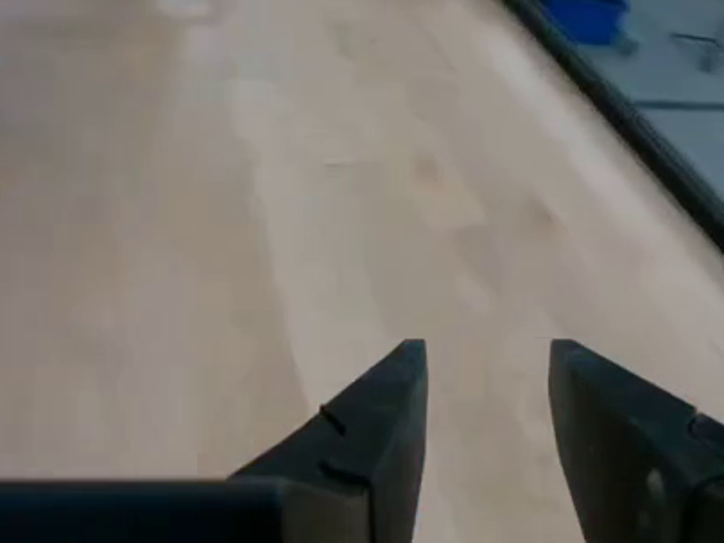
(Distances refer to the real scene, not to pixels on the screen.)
point (520, 303) to point (205, 144) dist = 21 cm
viewer distance to point (477, 110) = 44 cm
farther item, point (466, 6) vs point (296, 52) = point (466, 6)
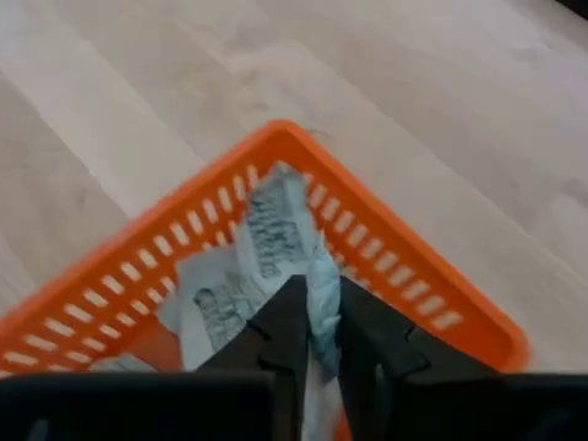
point (52, 348) to point (52, 237) dist = 7 cm
viewer distance to point (266, 363) = 6 cm
farther item, point (562, 293) vs point (424, 281) = point (562, 293)
